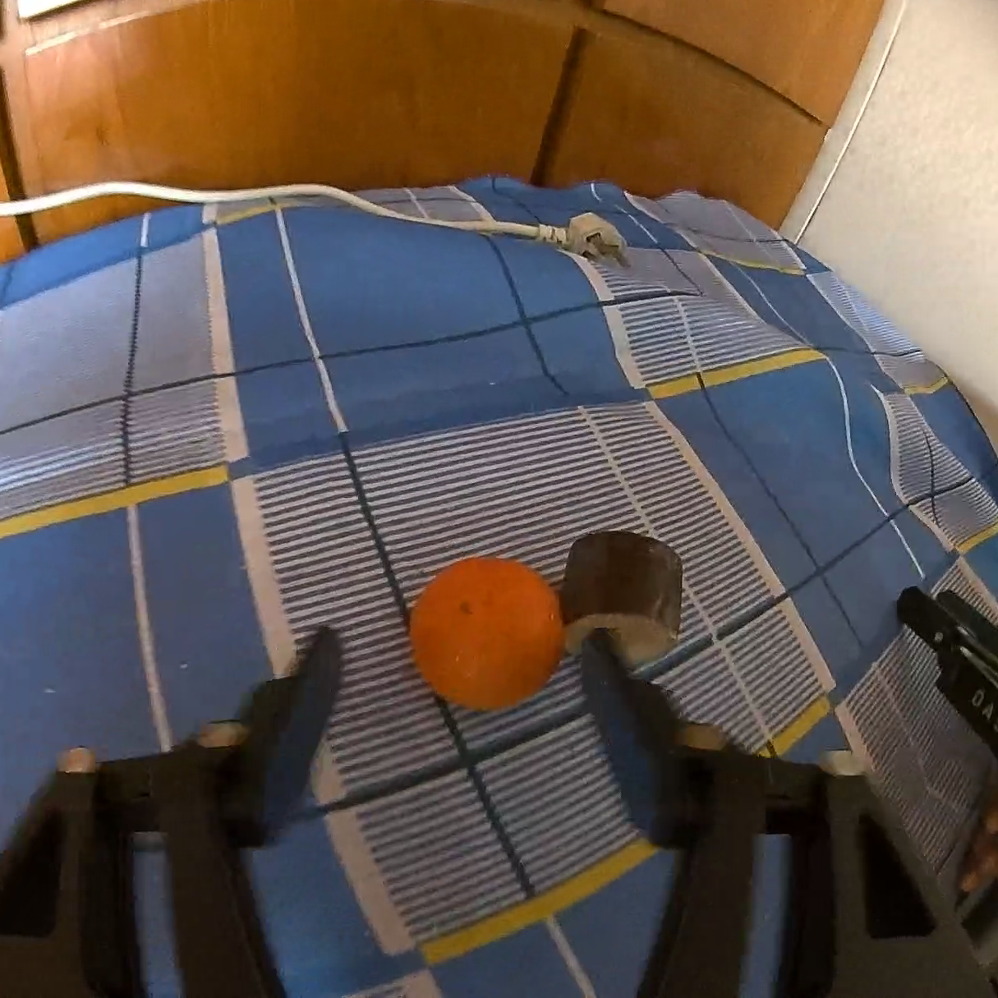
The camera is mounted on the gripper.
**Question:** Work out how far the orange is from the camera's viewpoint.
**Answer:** 0.111 m.

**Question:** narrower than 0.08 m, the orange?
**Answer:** Yes.

